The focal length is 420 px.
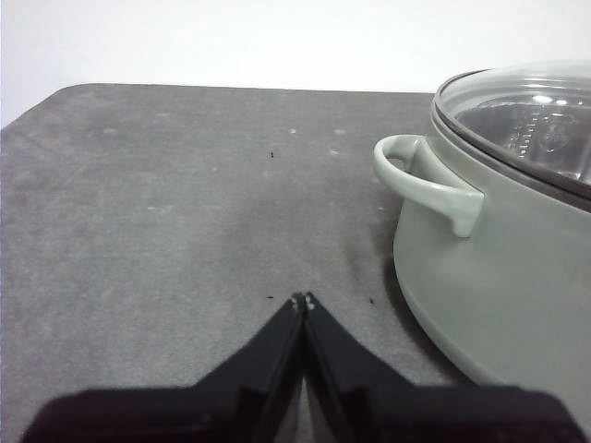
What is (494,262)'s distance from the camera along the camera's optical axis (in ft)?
0.647

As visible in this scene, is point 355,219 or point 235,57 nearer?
point 355,219

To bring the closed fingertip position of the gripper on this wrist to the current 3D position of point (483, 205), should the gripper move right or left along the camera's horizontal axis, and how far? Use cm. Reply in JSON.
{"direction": "right", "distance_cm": 8.4}

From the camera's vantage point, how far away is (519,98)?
308 mm

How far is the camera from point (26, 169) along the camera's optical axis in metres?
0.452

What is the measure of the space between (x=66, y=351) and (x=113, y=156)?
286mm

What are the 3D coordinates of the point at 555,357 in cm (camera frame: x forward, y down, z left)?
(18.6, 6.0, -11.2)

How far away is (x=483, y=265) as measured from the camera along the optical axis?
20.3 cm

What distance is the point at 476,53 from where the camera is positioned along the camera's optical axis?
739 millimetres

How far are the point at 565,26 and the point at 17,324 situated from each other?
0.877 metres

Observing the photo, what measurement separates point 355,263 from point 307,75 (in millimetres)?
494

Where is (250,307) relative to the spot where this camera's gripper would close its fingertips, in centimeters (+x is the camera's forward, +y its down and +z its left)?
(16.4, 3.4, 3.7)

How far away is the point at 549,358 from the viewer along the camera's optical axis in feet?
0.617

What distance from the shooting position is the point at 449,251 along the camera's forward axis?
0.719ft

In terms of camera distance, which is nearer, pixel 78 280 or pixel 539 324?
pixel 539 324

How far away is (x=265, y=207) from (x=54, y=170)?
0.237 m

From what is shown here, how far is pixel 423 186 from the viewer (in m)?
0.197

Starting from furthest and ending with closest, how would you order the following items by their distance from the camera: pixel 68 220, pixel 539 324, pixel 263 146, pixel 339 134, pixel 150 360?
pixel 339 134
pixel 263 146
pixel 68 220
pixel 150 360
pixel 539 324

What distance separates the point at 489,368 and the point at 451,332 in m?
0.026

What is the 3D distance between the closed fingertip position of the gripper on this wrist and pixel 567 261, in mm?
114

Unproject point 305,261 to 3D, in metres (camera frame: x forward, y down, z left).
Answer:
(0.343, 0.032, -0.002)

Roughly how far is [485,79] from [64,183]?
1.311 ft

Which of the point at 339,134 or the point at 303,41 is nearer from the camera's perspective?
the point at 339,134

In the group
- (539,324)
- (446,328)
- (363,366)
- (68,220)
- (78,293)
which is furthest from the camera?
(68,220)

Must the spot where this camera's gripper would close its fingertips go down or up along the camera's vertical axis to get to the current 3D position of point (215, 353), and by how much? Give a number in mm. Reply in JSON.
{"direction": "down", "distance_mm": 55}

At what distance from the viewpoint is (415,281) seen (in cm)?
25.6

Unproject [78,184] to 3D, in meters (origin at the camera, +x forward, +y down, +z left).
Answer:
(0.430, -0.039, 0.229)
